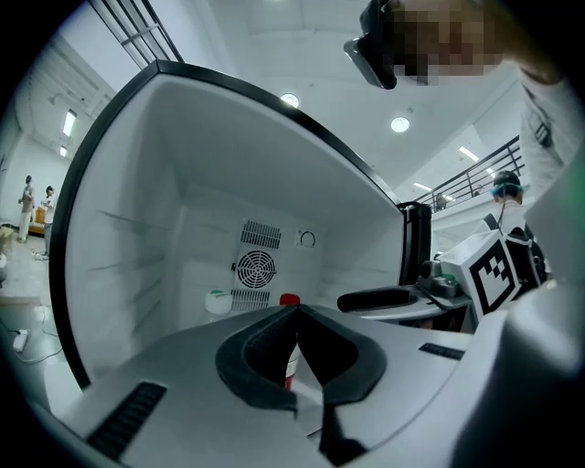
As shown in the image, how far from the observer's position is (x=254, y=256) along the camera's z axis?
0.887 ft

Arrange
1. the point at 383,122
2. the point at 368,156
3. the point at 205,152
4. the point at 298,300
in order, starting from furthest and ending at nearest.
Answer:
the point at 368,156 > the point at 383,122 > the point at 298,300 > the point at 205,152

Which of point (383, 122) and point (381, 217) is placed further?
point (383, 122)

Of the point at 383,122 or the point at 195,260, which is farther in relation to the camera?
the point at 383,122

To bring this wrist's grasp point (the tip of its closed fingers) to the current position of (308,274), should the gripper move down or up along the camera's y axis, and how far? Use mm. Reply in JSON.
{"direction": "down", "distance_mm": 41}

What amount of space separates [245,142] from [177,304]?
0.954 feet

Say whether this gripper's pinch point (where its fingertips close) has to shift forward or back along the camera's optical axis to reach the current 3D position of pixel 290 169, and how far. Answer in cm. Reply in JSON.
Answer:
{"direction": "forward", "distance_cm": 4.3}

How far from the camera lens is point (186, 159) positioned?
135 millimetres

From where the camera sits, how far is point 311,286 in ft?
1.147

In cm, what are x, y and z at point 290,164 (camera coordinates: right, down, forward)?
(-0.6, -8.3, 14.3)

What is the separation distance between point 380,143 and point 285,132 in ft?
19.422

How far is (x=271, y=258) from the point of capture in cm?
29.3

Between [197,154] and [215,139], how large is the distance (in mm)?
44

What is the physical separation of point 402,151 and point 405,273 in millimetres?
6130

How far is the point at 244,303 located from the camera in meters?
0.265

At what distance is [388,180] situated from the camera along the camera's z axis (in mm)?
5511

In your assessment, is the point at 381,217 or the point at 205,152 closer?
the point at 205,152

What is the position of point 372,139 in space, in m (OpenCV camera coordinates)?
(2.709, -3.494, 3.896)

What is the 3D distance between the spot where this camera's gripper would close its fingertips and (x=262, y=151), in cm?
14.9

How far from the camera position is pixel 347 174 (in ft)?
0.467

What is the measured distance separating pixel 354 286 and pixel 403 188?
7919 millimetres

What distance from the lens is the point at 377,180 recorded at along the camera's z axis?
6.44 inches

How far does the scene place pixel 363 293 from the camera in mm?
169

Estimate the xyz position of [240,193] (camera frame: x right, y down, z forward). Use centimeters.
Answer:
(-10.1, -8.2, 23.8)

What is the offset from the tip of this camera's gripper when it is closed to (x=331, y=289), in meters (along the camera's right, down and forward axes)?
(0.077, 0.070, 0.204)

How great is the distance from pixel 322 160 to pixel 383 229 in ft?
0.619

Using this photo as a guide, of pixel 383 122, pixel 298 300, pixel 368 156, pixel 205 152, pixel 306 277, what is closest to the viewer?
pixel 205 152
